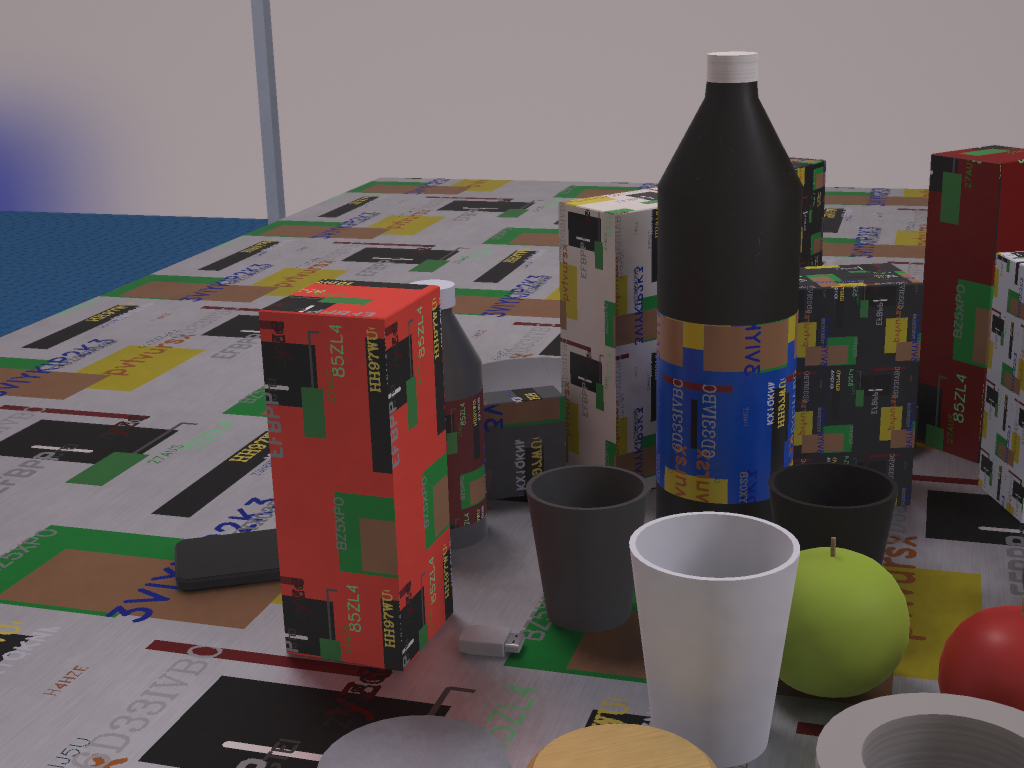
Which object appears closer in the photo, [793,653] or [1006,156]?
[793,653]

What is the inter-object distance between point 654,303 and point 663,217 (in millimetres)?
123

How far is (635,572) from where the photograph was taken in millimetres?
654

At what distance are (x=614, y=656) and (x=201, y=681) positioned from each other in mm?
225

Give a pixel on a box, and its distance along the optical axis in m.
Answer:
(359, 468), 0.731 m

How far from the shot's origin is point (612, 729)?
2.078ft

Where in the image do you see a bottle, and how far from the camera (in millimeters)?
(726,303), 834 millimeters

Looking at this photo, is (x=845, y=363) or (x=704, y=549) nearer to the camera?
(x=704, y=549)

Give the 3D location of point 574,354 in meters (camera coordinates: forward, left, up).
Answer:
(0.993, -0.044, 0.021)

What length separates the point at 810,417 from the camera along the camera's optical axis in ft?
3.08

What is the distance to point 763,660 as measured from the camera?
2.121 ft

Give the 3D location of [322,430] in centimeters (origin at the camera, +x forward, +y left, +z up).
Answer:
(73.2, 9.9, -2.4)

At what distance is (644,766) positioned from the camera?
0.60 m

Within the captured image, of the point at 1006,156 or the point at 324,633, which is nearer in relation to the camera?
the point at 324,633

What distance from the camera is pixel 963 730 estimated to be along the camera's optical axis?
2.014 feet

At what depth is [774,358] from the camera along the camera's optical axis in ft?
2.79

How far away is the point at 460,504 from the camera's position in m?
0.91

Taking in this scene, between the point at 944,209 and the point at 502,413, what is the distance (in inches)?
14.09

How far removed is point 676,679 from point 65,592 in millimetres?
414
